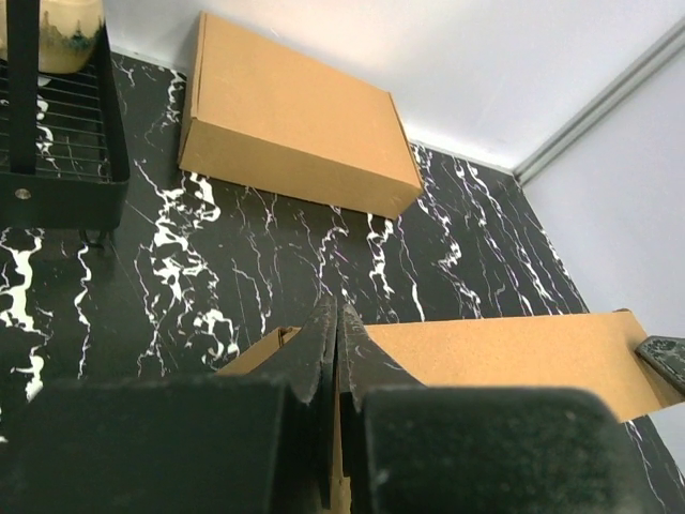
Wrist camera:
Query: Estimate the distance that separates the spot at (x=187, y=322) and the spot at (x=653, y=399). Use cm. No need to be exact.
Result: 31 centimeters
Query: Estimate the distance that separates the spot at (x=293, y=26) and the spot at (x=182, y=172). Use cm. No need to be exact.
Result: 24 centimeters
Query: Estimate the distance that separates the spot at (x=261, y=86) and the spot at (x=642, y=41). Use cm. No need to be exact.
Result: 60 centimeters
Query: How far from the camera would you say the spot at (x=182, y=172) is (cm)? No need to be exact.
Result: 40 centimeters
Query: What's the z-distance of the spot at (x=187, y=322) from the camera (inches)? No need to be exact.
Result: 13 inches
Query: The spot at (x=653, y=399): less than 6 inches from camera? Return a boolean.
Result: false
